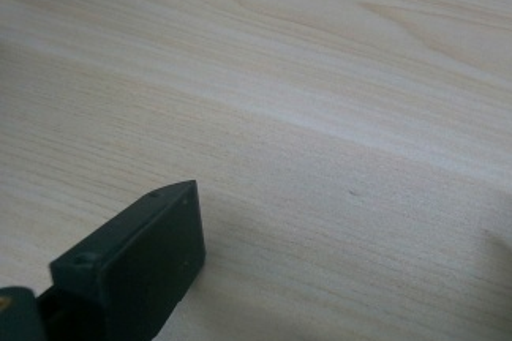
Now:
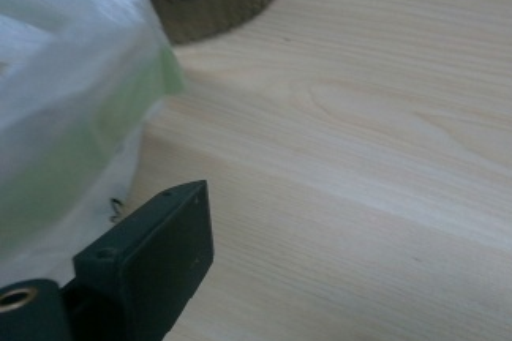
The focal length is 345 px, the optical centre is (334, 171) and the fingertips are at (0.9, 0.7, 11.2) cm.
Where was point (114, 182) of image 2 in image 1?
out of view
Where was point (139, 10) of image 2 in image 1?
out of view
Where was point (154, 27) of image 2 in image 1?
out of view
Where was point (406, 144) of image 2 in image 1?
[347, 42]
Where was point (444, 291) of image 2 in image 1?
[392, 235]
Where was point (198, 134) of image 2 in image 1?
[44, 31]
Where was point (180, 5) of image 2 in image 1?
out of view
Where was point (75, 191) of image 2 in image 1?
out of view
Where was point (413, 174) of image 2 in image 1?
[353, 79]
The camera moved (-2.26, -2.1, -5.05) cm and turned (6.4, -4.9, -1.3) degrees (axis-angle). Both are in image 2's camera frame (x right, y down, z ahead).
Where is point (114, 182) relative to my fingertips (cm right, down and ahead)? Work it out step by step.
Same point in image 1: out of view, so can't triangulate
Depth by eye ≈ 18.1 cm
Right of the camera = (x - centre x) · depth / focal length = (114 - 334) · 18.1 / 345 = -11.5 cm
Down from the camera = (y - centre y) · depth / focal length = (182 - 171) · 18.1 / 345 = 0.6 cm
From the fingertips = (right, down, depth) - fingertips = (-11.5, 0.6, 18.1) - (0.9, 0.7, 11.2) = (-12.4, -0.1, 6.9) cm
If I closed now, would that point be between the fingertips? no
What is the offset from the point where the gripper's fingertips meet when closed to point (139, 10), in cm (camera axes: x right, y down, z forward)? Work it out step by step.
Same point in image 1: out of view, so can't triangulate
Depth by eye ≈ 16.9 cm
Right of the camera = (x - centre x) · depth / focal length = (139 - 334) · 16.9 / 345 = -9.6 cm
Down from the camera = (y - centre y) · depth / focal length = (10 - 171) · 16.9 / 345 = -7.9 cm
From the fingertips = (right, down, depth) - fingertips = (-9.6, -7.9, 16.9) - (0.9, 0.7, 11.2) = (-10.5, -8.6, 5.7) cm
If I closed now, would that point be between the fingertips? no
